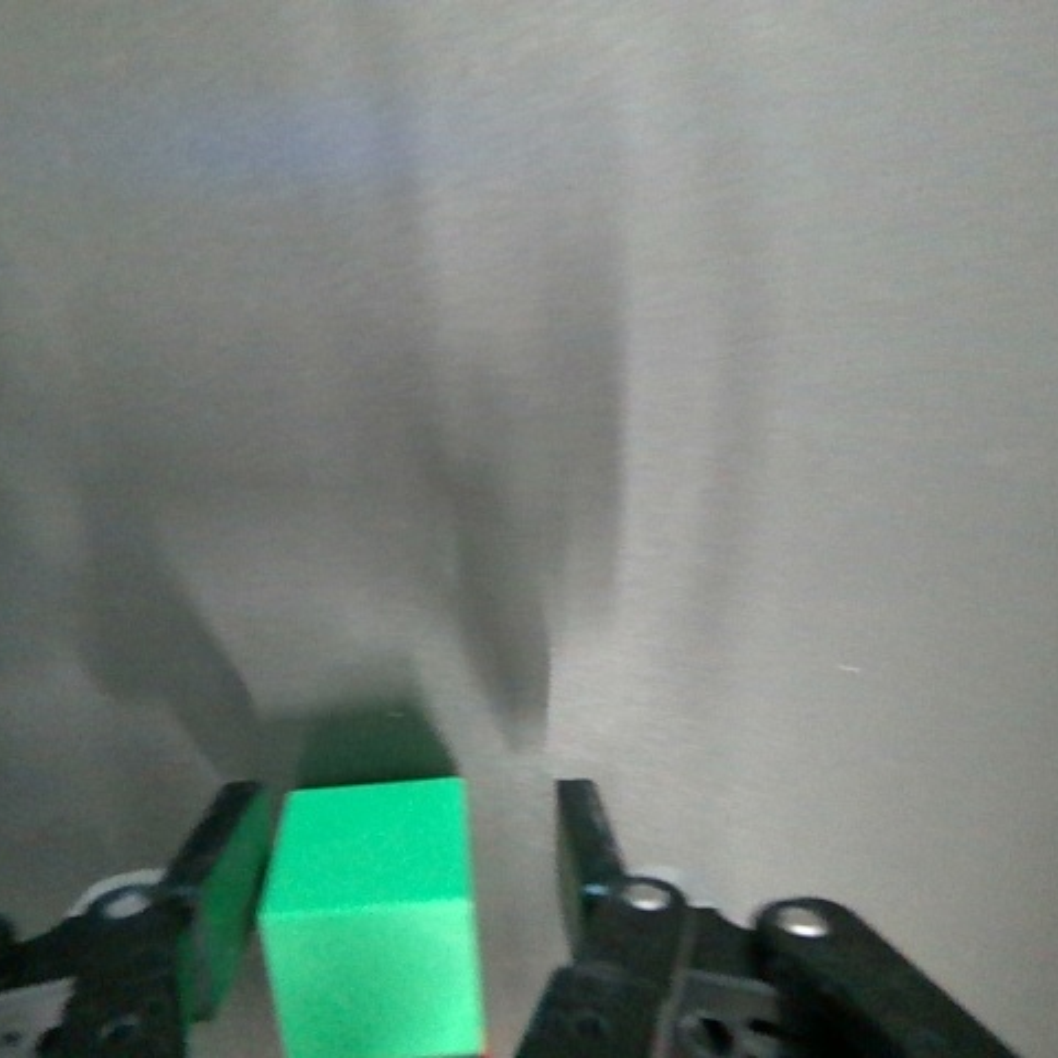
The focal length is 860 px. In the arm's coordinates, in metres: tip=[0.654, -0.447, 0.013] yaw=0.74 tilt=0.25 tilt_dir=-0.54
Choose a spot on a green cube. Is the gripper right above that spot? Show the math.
Green cube: at (373, 913)
Spot straight below the gripper: (411, 861)
Gap right in the image ≈ -0.006 m
Gap up in the image ≈ 0.015 m (as if seen from straight overhead; perspective puts the point's pixel below the landing spot)
Image right, in the arm's axes = (cos(yaw), sin(yaw)) = (cos(0.74), sin(0.74)) = (0.738, 0.674)
Image up, in the arm's axes = (-sin(yaw), cos(yaw)) = (-0.674, 0.738)
Move = gap right × image right + gap up × image up = -0.006 × (0.738, 0.674) + 0.015 × (-0.674, 0.738) = (-0.015, 0.007) m
New position = tip + move = (0.654, -0.447) + (-0.015, 0.007) = (0.639, -0.440) m
Distance to move = √((-0.015)² + 0.007²) = 0.017 m
Lined up (within 0.02 m)? 0.017 < 0.02, so yes
